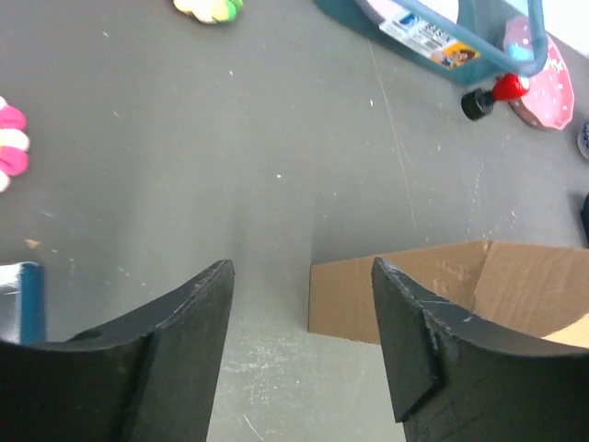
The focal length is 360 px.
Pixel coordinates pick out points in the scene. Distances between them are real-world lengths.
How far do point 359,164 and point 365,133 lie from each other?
0.130 feet

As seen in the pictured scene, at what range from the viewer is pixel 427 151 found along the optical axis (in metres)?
0.447

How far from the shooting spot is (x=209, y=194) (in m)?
0.305

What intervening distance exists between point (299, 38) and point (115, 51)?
0.610ft

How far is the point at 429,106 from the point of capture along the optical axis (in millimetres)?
466

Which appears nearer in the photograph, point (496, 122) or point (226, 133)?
point (226, 133)

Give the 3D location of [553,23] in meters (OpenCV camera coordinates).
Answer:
(0.492, -0.383, 0.688)

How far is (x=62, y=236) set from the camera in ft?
0.817

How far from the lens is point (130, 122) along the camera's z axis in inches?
11.22

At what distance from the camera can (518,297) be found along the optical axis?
160mm

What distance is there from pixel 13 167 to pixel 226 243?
6.06 inches

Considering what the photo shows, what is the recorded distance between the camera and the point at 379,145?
1.344 feet

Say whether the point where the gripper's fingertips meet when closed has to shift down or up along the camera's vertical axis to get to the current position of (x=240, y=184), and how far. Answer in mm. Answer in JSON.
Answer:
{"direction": "up", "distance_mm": 52}

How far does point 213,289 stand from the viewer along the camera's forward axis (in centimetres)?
11.8

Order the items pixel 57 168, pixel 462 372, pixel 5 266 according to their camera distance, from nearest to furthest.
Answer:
pixel 462 372 < pixel 5 266 < pixel 57 168

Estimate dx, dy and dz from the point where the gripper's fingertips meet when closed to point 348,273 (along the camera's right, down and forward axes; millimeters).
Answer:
(38, 22, 135)

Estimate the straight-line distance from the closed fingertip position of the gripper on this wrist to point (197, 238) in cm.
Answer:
16.7

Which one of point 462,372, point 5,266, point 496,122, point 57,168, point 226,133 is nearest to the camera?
point 462,372

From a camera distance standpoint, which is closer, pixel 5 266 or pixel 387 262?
pixel 387 262

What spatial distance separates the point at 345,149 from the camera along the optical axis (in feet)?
1.261

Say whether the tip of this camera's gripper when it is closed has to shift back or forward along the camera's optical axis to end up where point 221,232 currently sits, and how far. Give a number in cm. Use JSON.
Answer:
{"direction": "forward", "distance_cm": 15.5}

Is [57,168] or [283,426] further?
[283,426]

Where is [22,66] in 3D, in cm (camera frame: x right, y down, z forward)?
(-20.0, -11.2, 25.7)

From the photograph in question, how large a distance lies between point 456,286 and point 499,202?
368mm

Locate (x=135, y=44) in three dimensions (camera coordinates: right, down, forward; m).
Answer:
(-0.137, -0.148, 0.298)

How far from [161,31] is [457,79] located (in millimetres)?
383

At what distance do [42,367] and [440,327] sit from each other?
7.2 centimetres
